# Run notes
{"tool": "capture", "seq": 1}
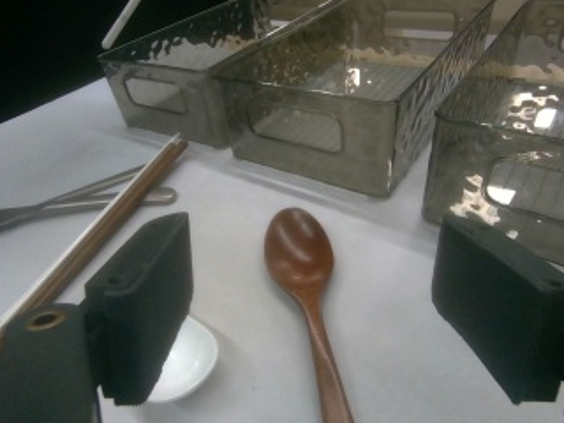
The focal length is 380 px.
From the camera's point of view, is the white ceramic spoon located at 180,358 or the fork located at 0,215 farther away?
fork
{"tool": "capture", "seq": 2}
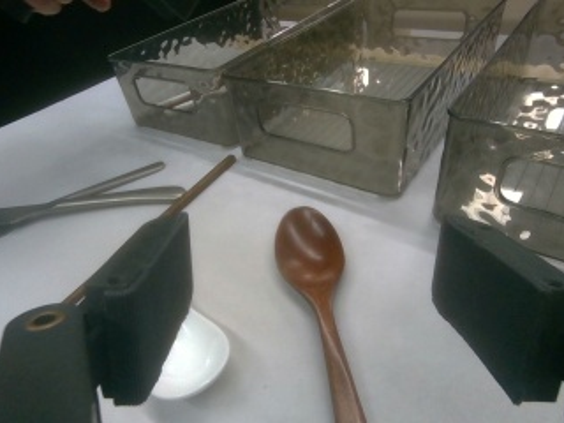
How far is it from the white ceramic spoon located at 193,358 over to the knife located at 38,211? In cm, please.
21.2
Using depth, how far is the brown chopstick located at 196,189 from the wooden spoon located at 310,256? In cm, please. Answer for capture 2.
13.4
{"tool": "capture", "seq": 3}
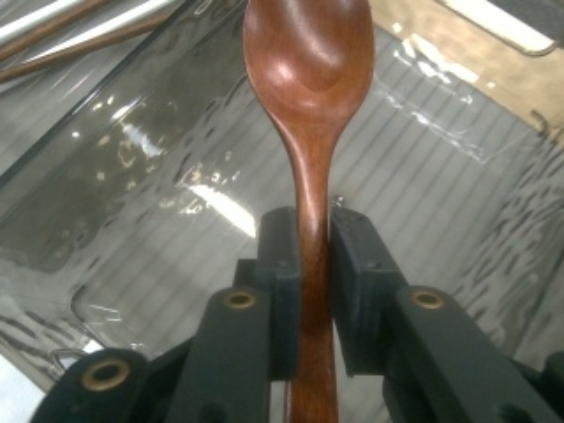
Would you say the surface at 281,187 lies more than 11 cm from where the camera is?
yes
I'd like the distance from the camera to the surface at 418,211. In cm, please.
21.3
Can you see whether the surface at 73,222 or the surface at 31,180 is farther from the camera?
surface at 73,222
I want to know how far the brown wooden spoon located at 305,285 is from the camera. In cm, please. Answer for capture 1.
21.4
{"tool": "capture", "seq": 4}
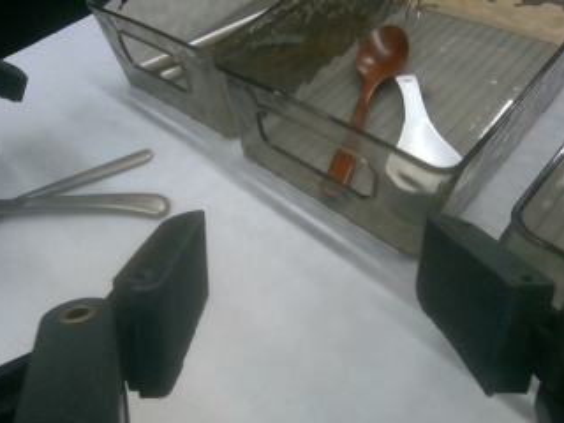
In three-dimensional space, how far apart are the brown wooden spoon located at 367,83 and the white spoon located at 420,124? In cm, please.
5.9
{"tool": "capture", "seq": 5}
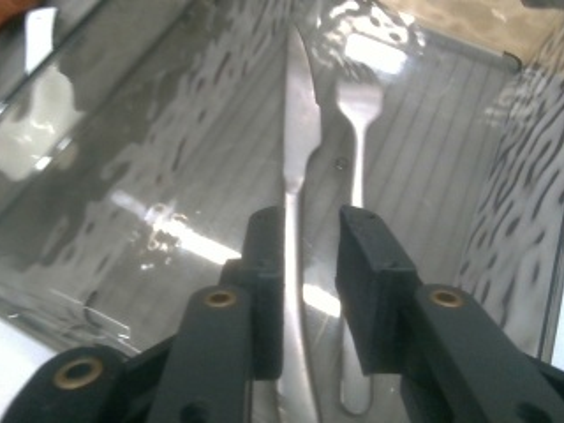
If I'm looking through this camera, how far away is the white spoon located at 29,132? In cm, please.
13.5
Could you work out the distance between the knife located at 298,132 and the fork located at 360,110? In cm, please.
4.4
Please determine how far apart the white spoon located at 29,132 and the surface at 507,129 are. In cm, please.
23.3
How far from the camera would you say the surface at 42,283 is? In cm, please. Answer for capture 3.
16.5
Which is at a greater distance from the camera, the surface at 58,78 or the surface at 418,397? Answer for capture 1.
surface at 58,78
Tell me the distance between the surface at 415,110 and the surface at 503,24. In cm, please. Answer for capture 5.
7.7
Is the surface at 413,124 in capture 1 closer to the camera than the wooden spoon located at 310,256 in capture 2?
no
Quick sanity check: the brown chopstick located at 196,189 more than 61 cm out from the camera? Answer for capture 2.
no
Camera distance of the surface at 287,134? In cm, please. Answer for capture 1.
30.6
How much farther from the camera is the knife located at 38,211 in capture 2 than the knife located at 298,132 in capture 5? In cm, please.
10.7
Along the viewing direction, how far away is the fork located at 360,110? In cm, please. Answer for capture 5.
22.4
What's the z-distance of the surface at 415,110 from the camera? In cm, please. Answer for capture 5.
22.7
